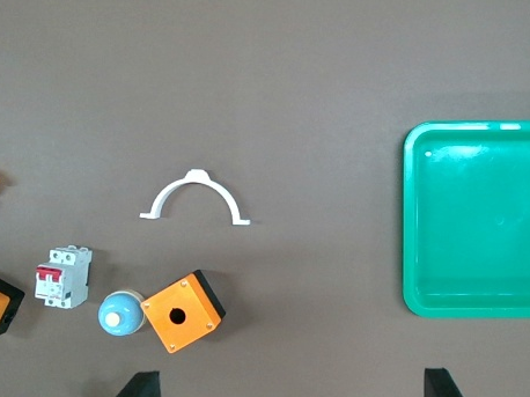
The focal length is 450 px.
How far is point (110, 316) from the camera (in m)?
0.608
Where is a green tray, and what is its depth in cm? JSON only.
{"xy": [529, 213], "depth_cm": 62.1}
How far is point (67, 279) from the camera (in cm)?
59.1
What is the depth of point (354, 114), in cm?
61.8
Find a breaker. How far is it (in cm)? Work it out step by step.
Pixel: (63, 276)
Opposite edges: (59, 306), (65, 248)
Size in the image = sqrt((65 - 59)^2 + (306 - 248)^2) = 58 px
True size: about 7.8 cm
Distance from the camera = focal length * true size / size in the image = 450 * 7.8 / 58 = 60.5 cm
